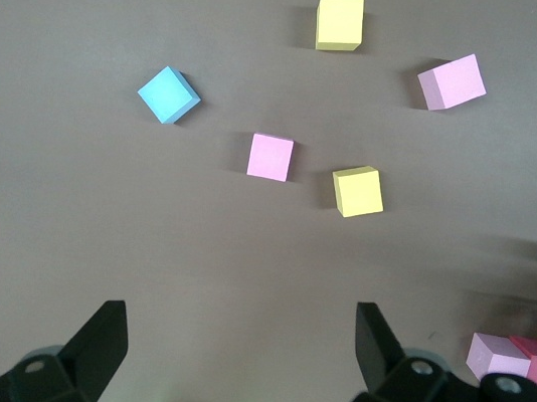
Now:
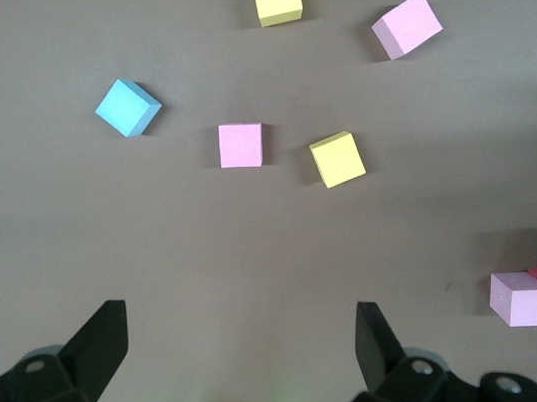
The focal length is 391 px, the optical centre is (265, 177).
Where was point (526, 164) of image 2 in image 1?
[530, 236]
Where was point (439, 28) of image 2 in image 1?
[483, 92]
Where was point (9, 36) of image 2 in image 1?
out of view
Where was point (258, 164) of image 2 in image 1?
[283, 179]
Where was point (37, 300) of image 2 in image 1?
[28, 261]
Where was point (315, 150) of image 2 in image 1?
[340, 178]
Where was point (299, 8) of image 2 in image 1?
[357, 42]
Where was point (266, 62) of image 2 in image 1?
[311, 84]
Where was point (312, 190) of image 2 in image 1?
[326, 215]
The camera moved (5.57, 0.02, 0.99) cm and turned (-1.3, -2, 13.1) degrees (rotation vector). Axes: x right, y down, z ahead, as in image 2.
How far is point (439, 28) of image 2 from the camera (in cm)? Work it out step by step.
Same point in image 1: (483, 92)
Lens distortion: small
With the camera's turn undone = (483, 92) rotated by (1.3, 2, -13.1) degrees = (476, 31)
Shift in x = 476 - 439 = 37 px
Pixels from centre = 476 - 265 = 211 px
Depth = (focal length * move right - pixels from centre * move ahead) / shift = (391 * 5.57 - 211 * 0.99) / 37 = (2177.87 - 208.89) / 37 = 1968.98 / 37 = 53.2 cm
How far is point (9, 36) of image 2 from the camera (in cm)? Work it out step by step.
Same point in image 1: out of view, so can't triangulate
Depth by eye ~ 61.2 cm
